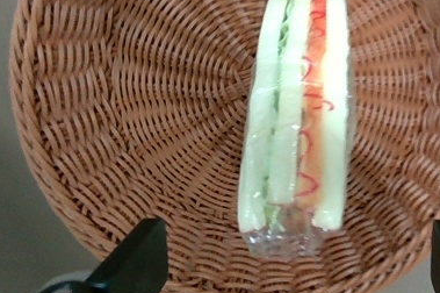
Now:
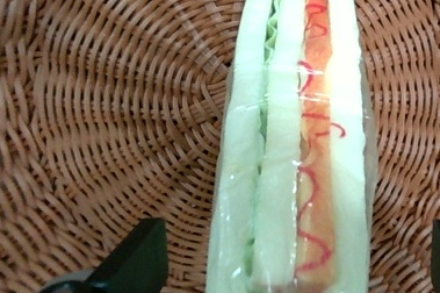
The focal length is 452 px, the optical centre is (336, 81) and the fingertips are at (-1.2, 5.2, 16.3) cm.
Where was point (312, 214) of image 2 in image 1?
[307, 161]
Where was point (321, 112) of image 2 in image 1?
[316, 92]
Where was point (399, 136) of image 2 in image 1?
[387, 111]
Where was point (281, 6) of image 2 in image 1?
[291, 13]
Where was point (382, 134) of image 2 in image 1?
[373, 109]
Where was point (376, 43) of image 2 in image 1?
[367, 38]
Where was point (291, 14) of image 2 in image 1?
[299, 19]
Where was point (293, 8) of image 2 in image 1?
[300, 15]
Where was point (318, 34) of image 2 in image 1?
[318, 35]
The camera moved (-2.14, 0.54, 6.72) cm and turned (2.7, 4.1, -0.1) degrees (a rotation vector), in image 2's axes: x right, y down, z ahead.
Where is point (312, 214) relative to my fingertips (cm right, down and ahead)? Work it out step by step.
Same point in image 1: (307, 161)
Lens distortion: small
Corrected for the turn = (307, 161) rotated by (-2.7, -4.1, 0.1) degrees = (274, 184)
Parallax in x = 274 − 312 = -38 px
Pixels from centre = 274 − 336 = -62 px
Depth = (focal length × move right − pixels from centre × move ahead) / parallax = (452 × (-2.14) − (-62) × 6.72) / (-38) = (-967.28 − (-416.64)) / (-38) = -550.64 / (-38) = 14.5 cm
Right of the camera = (x − centre x) × depth / focal length = (312 − 336) × 14.5 / 452 = -0.8 cm
Down from the camera = (y − centre y) × depth / focal length = (214 − 81) × 14.5 / 452 = 4.3 cm
From the fingertips = (right, down, depth) − fingertips = (-0.8, 4.3, 14.5) − (-1.2, 5.2, 16.3) = (0.4, -0.9, -1.8) cm
If I closed now, would that point be between the fingertips? maybe
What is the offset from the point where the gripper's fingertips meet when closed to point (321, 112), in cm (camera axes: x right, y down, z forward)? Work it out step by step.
Same point in image 1: (316, 92)
Lens distortion: small
Corrected for the turn = (316, 92) rotated by (-2.7, -4.1, 0.1) degrees = (283, 113)
Parallax in x = 283 − 321 = -38 px
Pixels from centre = 283 − 336 = -53 px
Depth = (focal length × move right − pixels from centre × move ahead) / parallax = (452 × (-2.14) − (-53) × 6.72) / (-38) = (-967.28 − (-356.16)) / (-38) = -611.12 / (-38) = 16.1 cm
Right of the camera = (x − centre x) × depth / focal length = (321 − 336) × 16.1 / 452 = -0.5 cm
Down from the camera = (y − centre y) × depth / focal length = (112 − 81) × 16.1 / 452 = 1.1 cm
From the fingertips = (right, down, depth) − fingertips = (-0.5, 1.1, 16.1) − (-1.2, 5.2, 16.3) = (0.7, -4.1, -0.2) cm
If I closed now, would that point be between the fingertips? no
